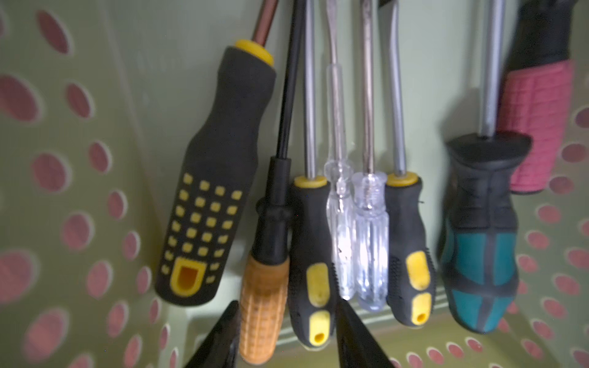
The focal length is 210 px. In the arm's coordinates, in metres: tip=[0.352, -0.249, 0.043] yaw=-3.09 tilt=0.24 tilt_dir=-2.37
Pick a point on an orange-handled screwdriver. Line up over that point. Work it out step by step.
Orange-handled screwdriver: pixel (261, 305)
Going straight down, the gripper lands at: (291, 301)
Gap right in the image ≈ -0.013 m
Gap up in the image ≈ 0.002 m
Image right, in the arm's axes = (cos(yaw), sin(yaw)) = (cos(-3.09), sin(-3.09)) = (-0.999, -0.052)
Image up, in the arm's axes = (-sin(yaw), cos(yaw)) = (0.052, -0.999)
Move = gap right × image right + gap up × image up = -0.013 × (-0.999, -0.052) + 0.002 × (0.052, -0.999) = (0.013, -0.001) m
Goal = tip + move = (0.352, -0.249) + (0.013, -0.001) = (0.365, -0.250) m
Length of the move = √(0.013² + (-0.001)²) = 0.013 m
Lined up before the move (within 0.02 m)? 0.013 < 0.02, so yes
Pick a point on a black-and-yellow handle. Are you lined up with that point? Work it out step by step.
Black-and-yellow handle: pixel (314, 287)
Going straight down, the gripper lands at: (291, 301)
Gap right in the image ≈ 0.010 m
Gap up in the image ≈ 0.007 m
Image right, in the arm's axes = (cos(yaw), sin(yaw)) = (cos(-3.09), sin(-3.09)) = (-0.999, -0.052)
Image up, in the arm's axes = (-sin(yaw), cos(yaw)) = (0.052, -0.999)
Move = gap right × image right + gap up × image up = 0.010 × (-0.999, -0.052) + 0.007 × (0.052, -0.999) = (-0.010, -0.008) m
Goal = tip + move = (0.352, -0.249) + (-0.010, -0.008) = (0.342, -0.257) m
Length of the move = √((-0.010)² + (-0.008)²) = 0.013 m
Lined up (within 0.02 m)? 0.013 < 0.02, so yes
